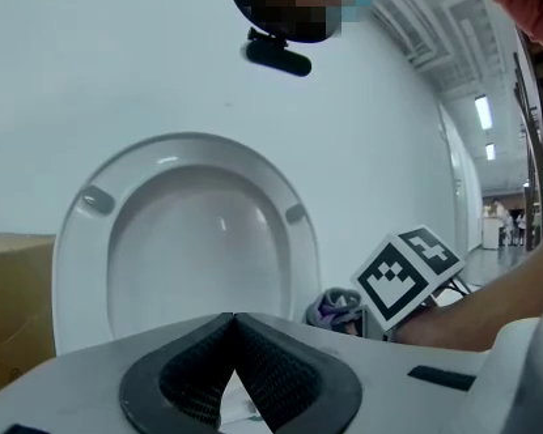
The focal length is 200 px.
The raised toilet seat seen at (80, 275) is how far from the camera?
A. 13.9 cm B. 7.3 cm C. 3.9 cm
=> A
The spot at (224, 59): less than 30 cm from camera?
A. Yes B. No
=> B
the spot at (70, 181) further from lens than the spot at (162, 285)
A. No B. Yes
=> B
Estimate how far from the lens the spot at (177, 256) is.
A. 145.0 cm B. 77.6 cm C. 22.2 cm D. 41.5 cm
=> C
Is the spot at (374, 184) further away from the camera than the spot at (309, 131)?
A. Yes B. No
=> A
If I'm looking through this camera, how far away is the spot at (283, 263)?
A. 20.3 cm B. 14.1 cm C. 29.1 cm D. 9.8 cm
=> C
